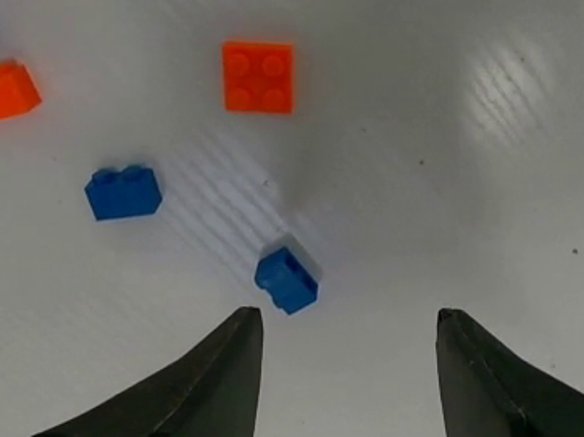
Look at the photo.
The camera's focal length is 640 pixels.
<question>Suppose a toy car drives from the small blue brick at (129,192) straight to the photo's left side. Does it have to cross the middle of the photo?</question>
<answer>No</answer>
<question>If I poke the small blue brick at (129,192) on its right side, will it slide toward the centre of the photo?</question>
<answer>No</answer>
